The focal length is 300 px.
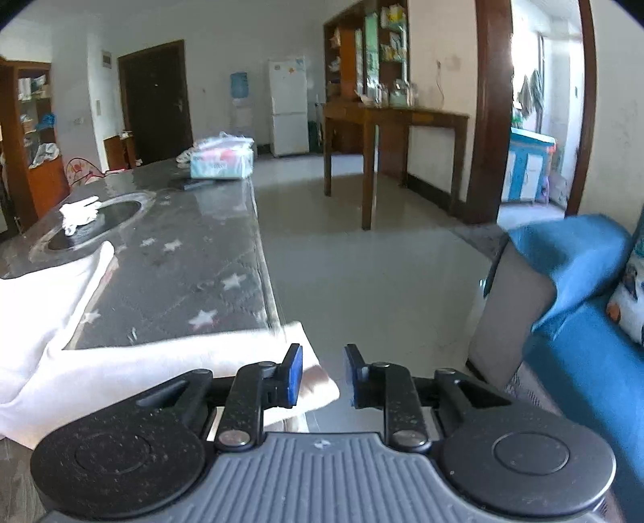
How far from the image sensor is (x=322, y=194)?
2.516 meters

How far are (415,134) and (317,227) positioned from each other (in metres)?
1.261

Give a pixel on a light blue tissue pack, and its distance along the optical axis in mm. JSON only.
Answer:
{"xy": [221, 161], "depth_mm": 553}

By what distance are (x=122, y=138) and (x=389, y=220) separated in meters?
3.632

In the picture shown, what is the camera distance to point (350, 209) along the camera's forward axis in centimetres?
219.9

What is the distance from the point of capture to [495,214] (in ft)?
6.277

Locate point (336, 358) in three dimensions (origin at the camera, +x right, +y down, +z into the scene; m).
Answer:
(0.051, 0.284, 1.033)

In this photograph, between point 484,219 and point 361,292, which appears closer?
point 361,292

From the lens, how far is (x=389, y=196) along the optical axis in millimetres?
2411

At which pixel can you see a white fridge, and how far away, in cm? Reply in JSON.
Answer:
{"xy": [288, 107], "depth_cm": 349.8}

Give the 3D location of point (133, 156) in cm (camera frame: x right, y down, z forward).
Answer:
(-262.9, -169.9, 328.5)

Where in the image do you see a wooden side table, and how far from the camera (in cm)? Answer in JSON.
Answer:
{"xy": [395, 133], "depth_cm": 247.0}

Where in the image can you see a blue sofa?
(583,322)

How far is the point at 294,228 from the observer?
6.364ft

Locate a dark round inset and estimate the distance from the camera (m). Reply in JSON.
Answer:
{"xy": [97, 225], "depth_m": 0.453}

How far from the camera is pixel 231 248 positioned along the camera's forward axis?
0.329 meters

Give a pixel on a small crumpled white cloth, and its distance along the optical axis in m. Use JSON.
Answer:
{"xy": [81, 211], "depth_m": 0.487}

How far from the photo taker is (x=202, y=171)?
1.846 feet

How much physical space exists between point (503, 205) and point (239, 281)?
267.9cm

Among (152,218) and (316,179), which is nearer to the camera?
(152,218)

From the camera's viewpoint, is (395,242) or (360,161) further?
(360,161)

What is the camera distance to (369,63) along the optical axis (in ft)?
10.369

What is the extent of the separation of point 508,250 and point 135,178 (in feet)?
3.596
